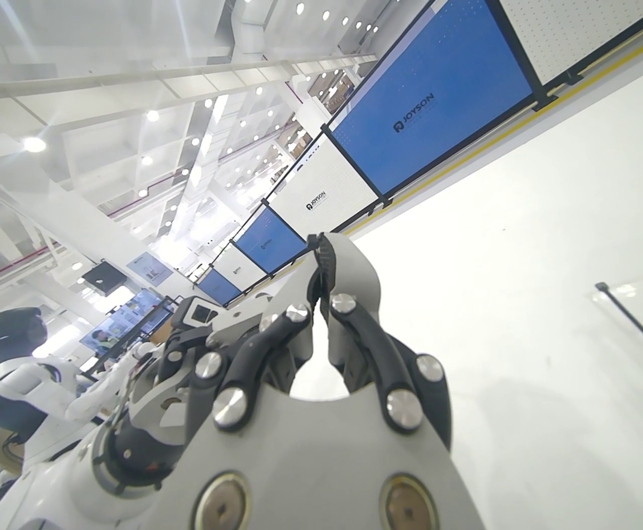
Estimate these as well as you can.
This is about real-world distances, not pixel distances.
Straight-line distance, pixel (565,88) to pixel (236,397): 274 centimeters.
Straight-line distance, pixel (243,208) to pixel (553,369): 750 centimeters.
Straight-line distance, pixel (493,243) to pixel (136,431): 40 centimeters.
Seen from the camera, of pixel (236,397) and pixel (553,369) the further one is pixel (553,369).
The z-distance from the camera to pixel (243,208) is 700 centimeters.
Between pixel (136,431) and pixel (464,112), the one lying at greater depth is pixel (464,112).
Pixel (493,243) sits 29 centimeters from the camera.
